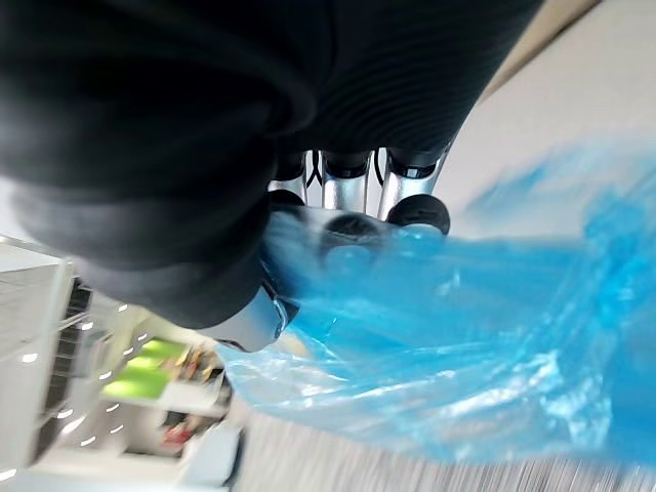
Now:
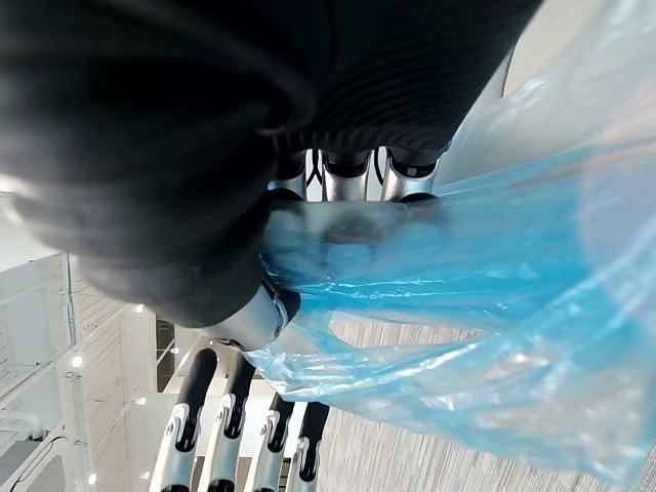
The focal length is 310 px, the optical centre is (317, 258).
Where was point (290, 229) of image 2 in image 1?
moved
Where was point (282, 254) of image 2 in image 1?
moved
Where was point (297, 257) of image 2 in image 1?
moved
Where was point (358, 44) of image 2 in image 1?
on the gripper
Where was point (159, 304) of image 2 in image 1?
on the gripper
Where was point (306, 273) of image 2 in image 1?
moved
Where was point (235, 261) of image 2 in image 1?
on the gripper
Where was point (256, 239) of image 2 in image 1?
on the gripper
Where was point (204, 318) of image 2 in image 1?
on the gripper
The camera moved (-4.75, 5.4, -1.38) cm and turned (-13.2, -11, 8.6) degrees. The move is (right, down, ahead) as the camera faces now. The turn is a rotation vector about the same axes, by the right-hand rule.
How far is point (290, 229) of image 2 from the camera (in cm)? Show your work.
In image 1: it moved, so can't triangulate
Estimated depth ≈ 10.3 cm
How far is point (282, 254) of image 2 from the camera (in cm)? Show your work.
In image 1: it moved, so can't triangulate
Estimated depth ≈ 10.2 cm
